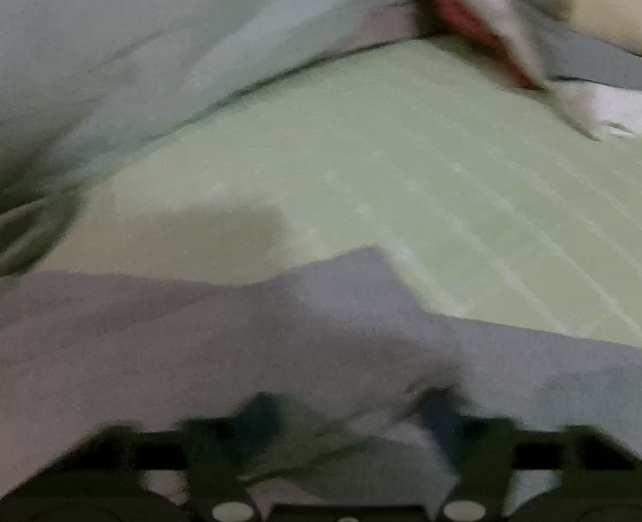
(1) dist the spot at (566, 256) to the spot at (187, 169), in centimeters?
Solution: 29.7 centimeters
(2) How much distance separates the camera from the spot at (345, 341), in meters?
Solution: 0.187 meters
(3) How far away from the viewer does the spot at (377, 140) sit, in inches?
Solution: 11.7 inches
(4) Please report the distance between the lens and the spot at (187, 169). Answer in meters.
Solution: 0.326 meters
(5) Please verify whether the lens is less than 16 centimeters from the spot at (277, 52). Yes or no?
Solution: no
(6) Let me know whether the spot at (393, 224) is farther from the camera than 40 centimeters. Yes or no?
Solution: no
